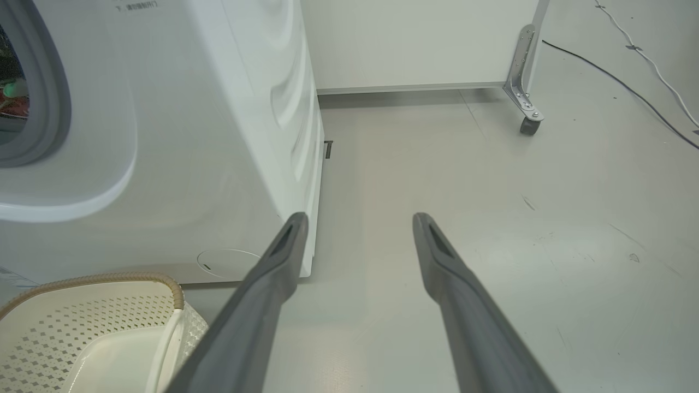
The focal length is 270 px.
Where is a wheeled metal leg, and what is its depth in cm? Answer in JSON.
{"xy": [513, 88], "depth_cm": 75.5}
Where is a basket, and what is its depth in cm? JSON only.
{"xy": [102, 332], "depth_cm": 40.1}
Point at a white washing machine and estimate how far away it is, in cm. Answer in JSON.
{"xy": [161, 153], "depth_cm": 23.9}
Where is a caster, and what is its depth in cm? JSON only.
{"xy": [530, 126], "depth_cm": 68.7}
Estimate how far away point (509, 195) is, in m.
0.57
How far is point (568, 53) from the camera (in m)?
1.03
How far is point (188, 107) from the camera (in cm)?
20.6
